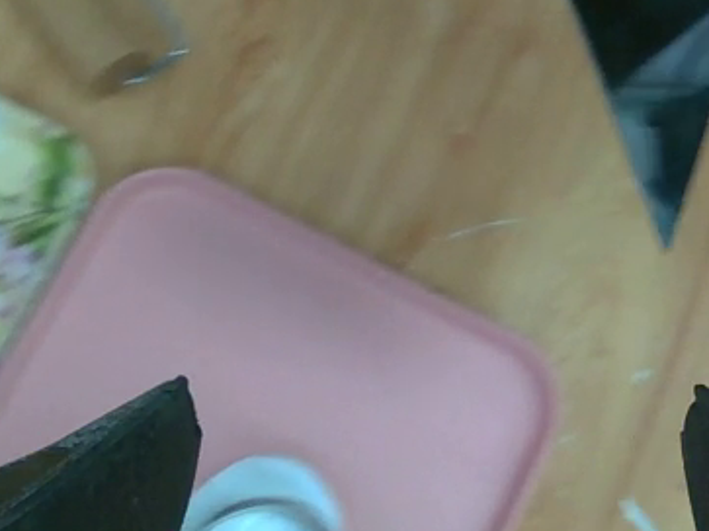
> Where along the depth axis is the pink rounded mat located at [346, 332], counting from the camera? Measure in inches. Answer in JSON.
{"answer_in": 14.9}
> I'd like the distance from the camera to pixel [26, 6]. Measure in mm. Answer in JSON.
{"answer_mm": 376}
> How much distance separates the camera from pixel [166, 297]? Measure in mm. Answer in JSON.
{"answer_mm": 376}
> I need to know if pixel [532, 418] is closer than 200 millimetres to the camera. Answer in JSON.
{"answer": false}
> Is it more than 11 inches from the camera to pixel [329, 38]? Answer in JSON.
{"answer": true}
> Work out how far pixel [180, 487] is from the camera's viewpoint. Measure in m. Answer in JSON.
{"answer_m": 0.144}
